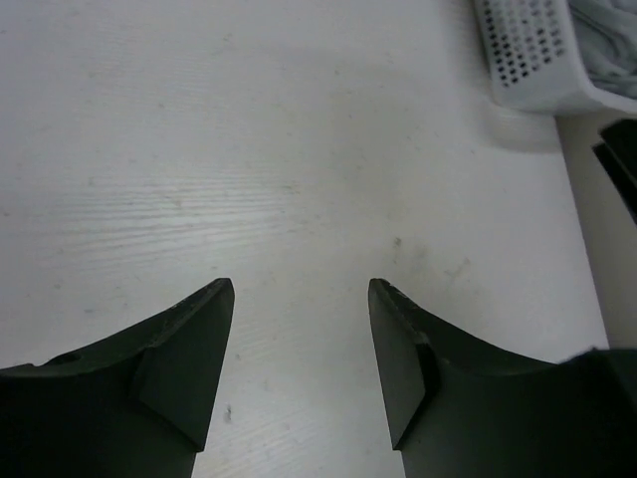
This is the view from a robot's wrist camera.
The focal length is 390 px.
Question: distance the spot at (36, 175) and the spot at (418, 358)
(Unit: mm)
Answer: roughly 222 mm

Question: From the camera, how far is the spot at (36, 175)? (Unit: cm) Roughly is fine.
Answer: roughly 21 cm

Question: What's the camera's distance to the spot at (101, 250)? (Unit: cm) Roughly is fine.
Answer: roughly 22 cm

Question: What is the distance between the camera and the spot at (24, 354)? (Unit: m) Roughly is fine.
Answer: roughly 0.19 m

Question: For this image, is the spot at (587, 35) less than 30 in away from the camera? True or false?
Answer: true

